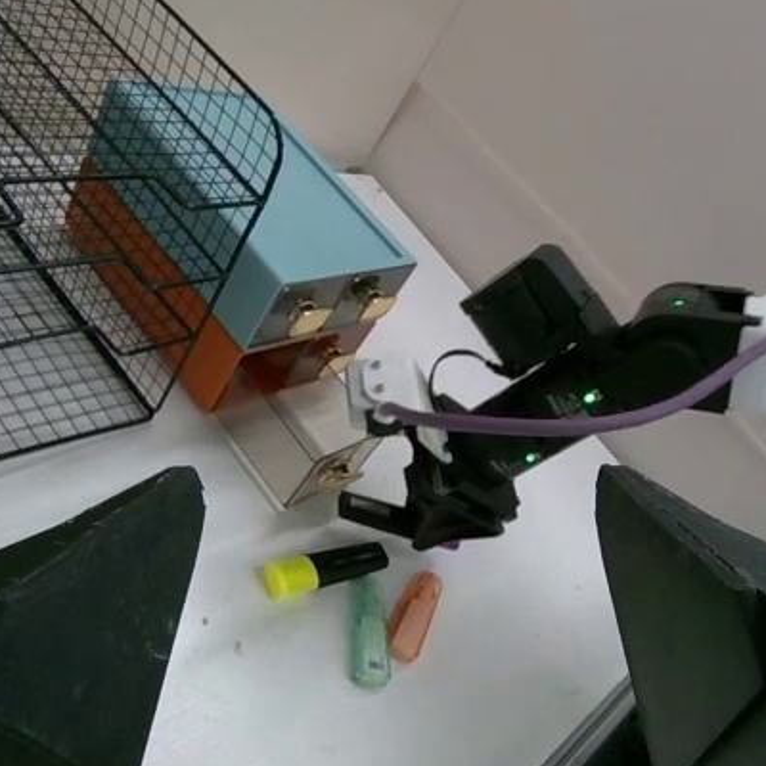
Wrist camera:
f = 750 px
The estimated length of the teal box is 25.3 centimetres.
